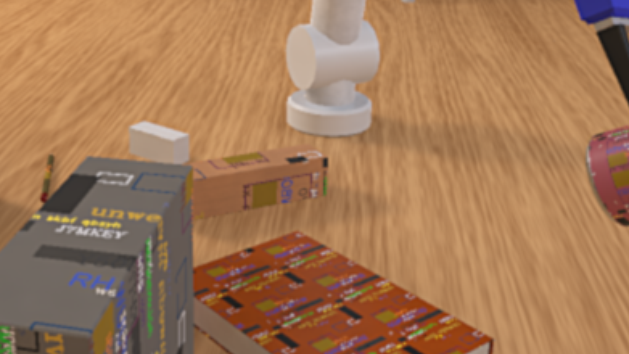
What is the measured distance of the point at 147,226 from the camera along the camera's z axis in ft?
1.271

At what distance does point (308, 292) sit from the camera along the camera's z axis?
716mm

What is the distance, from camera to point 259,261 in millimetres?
756

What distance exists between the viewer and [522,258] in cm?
85.4

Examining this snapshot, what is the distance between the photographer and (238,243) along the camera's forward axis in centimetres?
84.4

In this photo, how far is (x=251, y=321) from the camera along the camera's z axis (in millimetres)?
671

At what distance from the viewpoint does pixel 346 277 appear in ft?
2.432

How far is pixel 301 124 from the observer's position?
1120 mm

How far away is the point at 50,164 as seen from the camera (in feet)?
3.196
